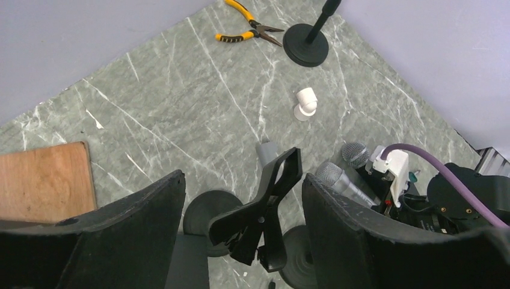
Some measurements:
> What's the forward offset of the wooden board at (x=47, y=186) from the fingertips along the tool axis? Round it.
12 cm
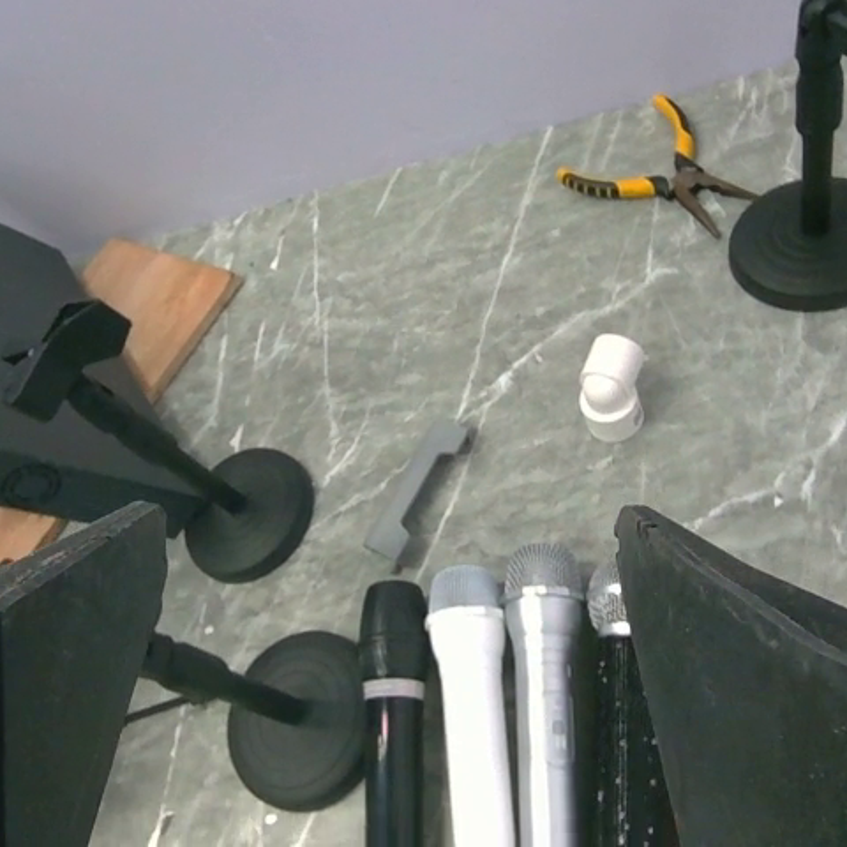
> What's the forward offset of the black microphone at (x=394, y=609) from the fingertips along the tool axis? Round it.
13 cm
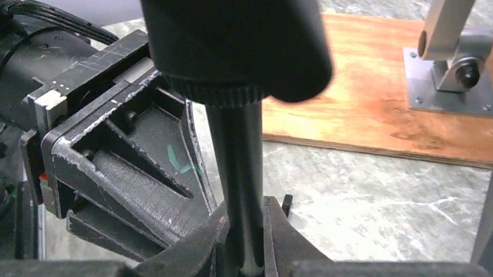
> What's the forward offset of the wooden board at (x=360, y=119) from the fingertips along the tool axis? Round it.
19 cm
